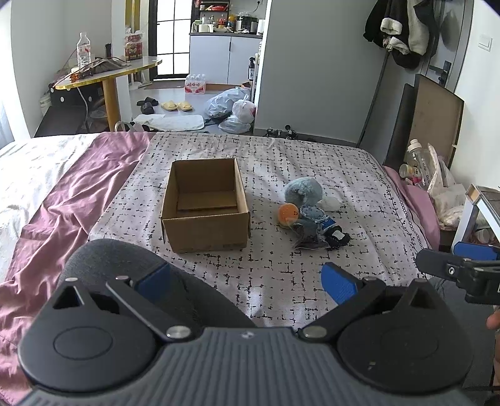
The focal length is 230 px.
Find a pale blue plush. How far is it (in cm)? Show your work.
Location: (302, 190)
Endpoints: (284, 196), (321, 188)
Span in pixels = √((321 − 284)² + (196 − 188)²) = 38 px
Actual span ≈ 9.0 cm
Distance = focal length × actual span / span in pixels = 230 × 9.0 / 38 = 54.5 cm
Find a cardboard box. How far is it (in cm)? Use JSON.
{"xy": [219, 206], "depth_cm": 52.5}
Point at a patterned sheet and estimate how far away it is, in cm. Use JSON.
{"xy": [273, 281], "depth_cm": 40.9}
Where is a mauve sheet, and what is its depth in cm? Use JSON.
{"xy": [59, 227], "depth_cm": 42.5}
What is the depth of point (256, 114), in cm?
164.6
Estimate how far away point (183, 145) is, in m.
0.735
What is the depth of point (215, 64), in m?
2.328
